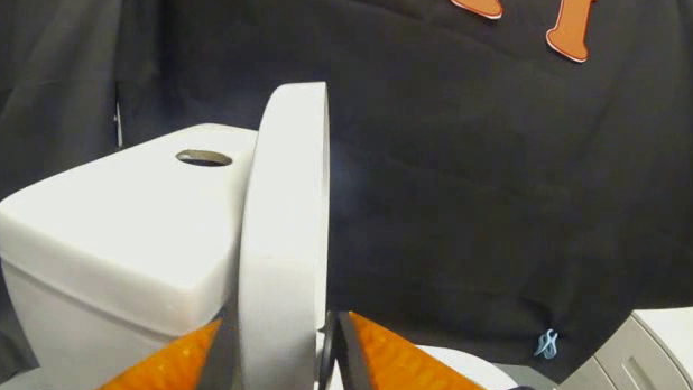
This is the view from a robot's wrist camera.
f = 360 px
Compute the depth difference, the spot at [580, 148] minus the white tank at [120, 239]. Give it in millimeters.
approximately 909 millimeters
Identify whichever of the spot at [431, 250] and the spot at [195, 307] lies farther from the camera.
the spot at [431, 250]
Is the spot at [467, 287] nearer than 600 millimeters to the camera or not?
no
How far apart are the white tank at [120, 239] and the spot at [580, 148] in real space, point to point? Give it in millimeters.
approximately 1319 millimeters
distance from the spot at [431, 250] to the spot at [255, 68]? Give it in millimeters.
approximately 886 millimeters
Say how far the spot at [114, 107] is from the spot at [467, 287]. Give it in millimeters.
approximately 1422 millimeters
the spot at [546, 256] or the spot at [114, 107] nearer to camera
the spot at [114, 107]
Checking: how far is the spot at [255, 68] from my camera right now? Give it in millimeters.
approximately 983 millimeters
